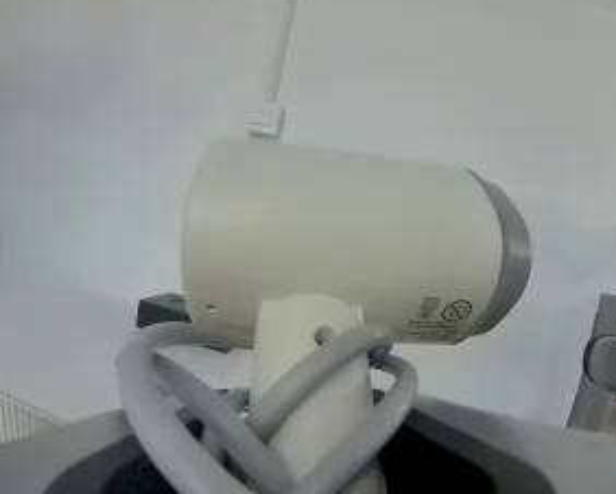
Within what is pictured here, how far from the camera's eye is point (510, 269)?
10.4 cm

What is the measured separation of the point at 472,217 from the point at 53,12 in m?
1.708

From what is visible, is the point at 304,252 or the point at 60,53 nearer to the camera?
the point at 304,252

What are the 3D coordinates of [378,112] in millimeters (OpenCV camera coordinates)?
(193, -361, 837)

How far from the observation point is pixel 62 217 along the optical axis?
0.923 meters

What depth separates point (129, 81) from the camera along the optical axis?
91.2 cm

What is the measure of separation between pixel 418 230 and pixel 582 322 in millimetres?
1034

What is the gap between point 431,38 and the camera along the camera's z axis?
2.716 ft

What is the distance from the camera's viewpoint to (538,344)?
791 millimetres

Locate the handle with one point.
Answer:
(309, 438)

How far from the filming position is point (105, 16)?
3.071ft

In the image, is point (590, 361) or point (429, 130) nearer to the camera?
point (590, 361)

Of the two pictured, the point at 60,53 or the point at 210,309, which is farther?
the point at 60,53

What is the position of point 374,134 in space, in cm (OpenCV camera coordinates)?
(17.8, -29.8, 83.8)

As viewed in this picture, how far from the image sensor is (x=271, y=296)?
0.322 feet

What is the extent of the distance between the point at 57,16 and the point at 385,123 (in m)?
1.377

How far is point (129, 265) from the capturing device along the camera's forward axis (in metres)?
0.891
